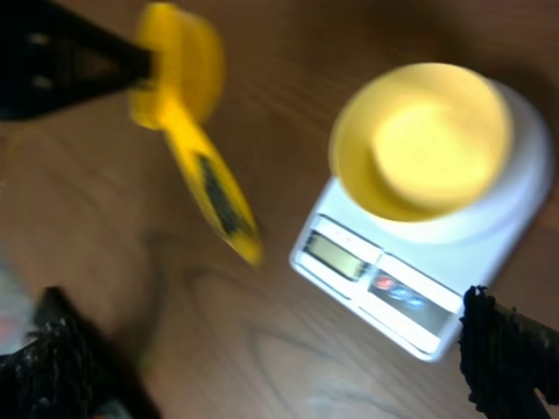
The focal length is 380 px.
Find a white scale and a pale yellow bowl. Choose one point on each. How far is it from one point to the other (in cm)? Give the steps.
White scale: at (397, 269), depth ≈ 31.4 cm
Pale yellow bowl: at (423, 132), depth ≈ 30.5 cm
Difference across the image ≈ 11.4 cm
Depth difference = 31.4 - 30.5 = 0.9 cm
Total distance = sqrt(difference across the image^2 + depth difference^2) = sqrt(11.4^2 + 0.9^2) = 11.4 cm
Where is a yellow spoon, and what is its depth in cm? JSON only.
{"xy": [175, 100], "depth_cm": 19.5}
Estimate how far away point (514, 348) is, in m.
0.07
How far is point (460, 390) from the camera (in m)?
0.29
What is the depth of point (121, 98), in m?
0.62
